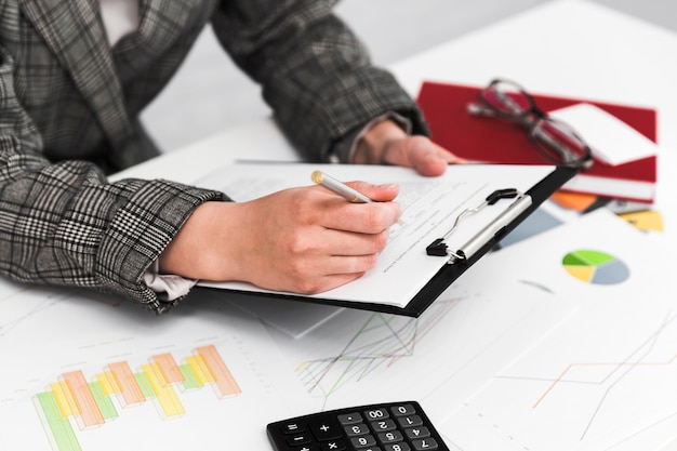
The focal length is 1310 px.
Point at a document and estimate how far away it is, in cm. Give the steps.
Location: (407, 235)
Edges: (196, 183), (566, 176)
Span in pixels = √((566 − 196)² + (183 − 176)²) = 370 px
True span ≈ 25.4 cm
Distance from the camera = focal length × true span / span in pixels = 1310 × 25.4 / 370 = 89.9 cm
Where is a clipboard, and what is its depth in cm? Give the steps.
Location: (443, 264)
Edges: (200, 287), (576, 170)
Span in pixels = √((576 − 200)² + (287 − 170)²) = 394 px
True span ≈ 25.7 cm
Distance from the camera = focal length × true span / span in pixels = 1310 × 25.7 / 394 = 85.4 cm
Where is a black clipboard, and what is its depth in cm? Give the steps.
Location: (445, 270)
Edges: (201, 287), (578, 170)
Span in pixels = √((578 − 201)² + (287 − 170)²) = 395 px
True span ≈ 25.0 cm
Distance from the camera = focal length × true span / span in pixels = 1310 × 25.0 / 395 = 82.9 cm
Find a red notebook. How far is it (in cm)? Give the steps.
Location: (521, 148)
Edges: (422, 109), (655, 170)
Span in pixels = √((655 − 422)² + (170 − 109)²) = 241 px
True span ≈ 20.1 cm
Distance from the camera = focal length × true span / span in pixels = 1310 × 20.1 / 241 = 109.3 cm
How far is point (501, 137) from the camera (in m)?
1.089
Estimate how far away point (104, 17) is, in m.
1.032
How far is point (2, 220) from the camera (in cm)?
91.6
